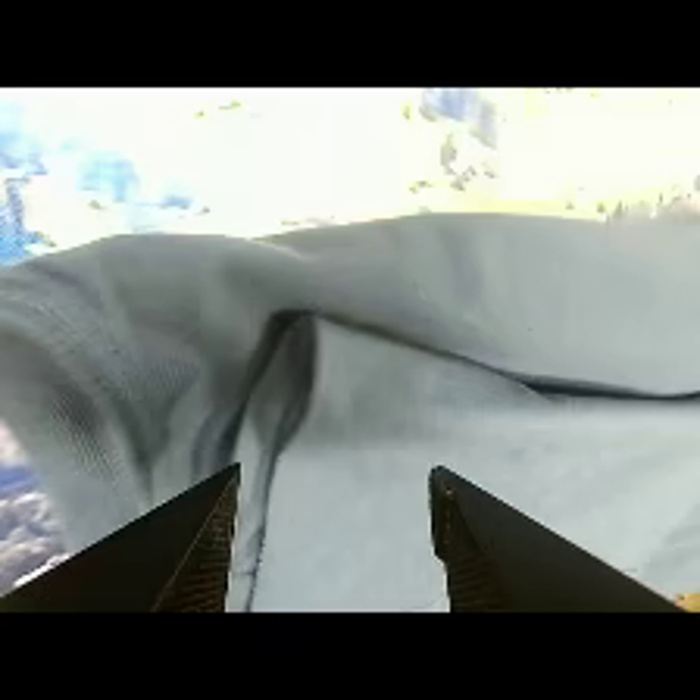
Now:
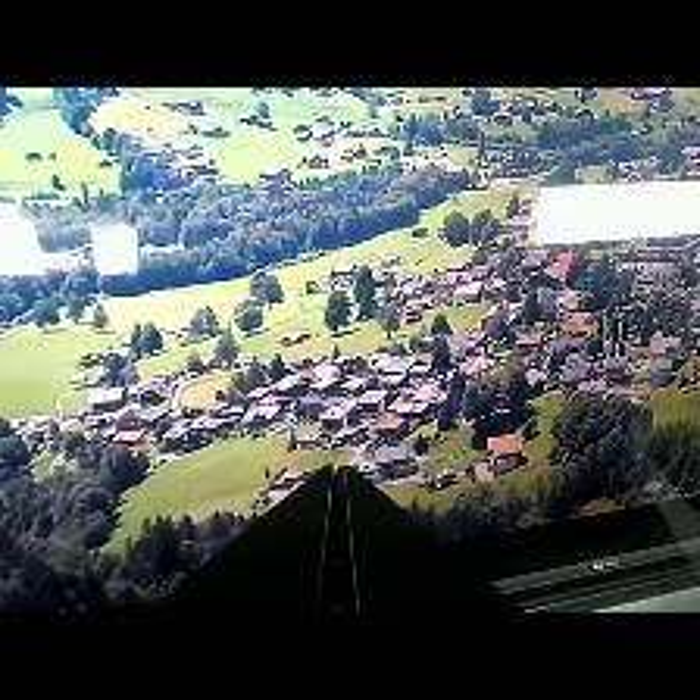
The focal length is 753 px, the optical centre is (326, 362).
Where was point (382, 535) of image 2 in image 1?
on the gripper
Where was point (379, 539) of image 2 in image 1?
on the gripper
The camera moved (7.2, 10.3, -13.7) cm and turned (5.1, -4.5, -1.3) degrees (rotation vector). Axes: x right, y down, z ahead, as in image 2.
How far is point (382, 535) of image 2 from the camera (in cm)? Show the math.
Same point in image 1: it moves with the camera, so can't triangulate
Depth ≈ 12.2 cm
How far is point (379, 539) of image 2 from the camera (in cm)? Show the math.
Same point in image 1: it moves with the camera, so can't triangulate
Depth ≈ 12.2 cm
